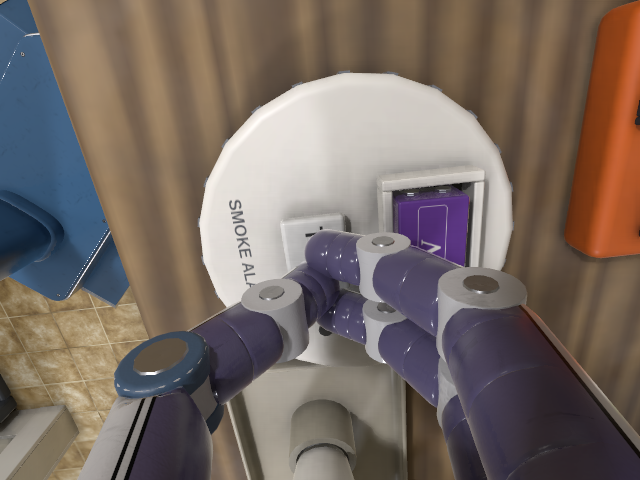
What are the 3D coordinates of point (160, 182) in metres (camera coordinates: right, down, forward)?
(-0.072, -0.026, 0.158)

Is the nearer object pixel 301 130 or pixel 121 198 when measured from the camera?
pixel 301 130

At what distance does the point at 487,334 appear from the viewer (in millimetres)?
61

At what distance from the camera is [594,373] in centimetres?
20.9

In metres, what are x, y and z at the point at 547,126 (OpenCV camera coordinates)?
(0.100, -0.050, 0.154)

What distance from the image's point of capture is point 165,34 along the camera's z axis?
0.137 meters

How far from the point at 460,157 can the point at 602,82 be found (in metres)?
0.064

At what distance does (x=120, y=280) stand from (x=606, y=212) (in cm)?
104.8

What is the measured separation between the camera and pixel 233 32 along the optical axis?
0.137 m

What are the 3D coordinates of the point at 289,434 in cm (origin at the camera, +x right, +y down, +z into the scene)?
(-1.9, 12.0, 21.6)

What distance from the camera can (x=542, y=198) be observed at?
16.6 centimetres

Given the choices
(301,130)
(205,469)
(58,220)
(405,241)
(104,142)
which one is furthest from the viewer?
(58,220)

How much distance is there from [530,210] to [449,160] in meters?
0.063

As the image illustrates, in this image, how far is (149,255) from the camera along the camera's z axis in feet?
0.563

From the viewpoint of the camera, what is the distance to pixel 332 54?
0.141 meters

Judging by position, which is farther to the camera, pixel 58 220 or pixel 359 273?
pixel 58 220

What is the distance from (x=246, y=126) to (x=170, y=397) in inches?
3.78

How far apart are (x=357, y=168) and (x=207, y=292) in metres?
0.101

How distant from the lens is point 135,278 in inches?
6.93

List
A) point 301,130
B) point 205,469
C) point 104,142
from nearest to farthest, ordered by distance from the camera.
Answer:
1. point 205,469
2. point 301,130
3. point 104,142

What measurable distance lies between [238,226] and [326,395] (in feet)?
0.396

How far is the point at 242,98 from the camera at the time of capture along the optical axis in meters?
0.146

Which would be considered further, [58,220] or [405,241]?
[58,220]
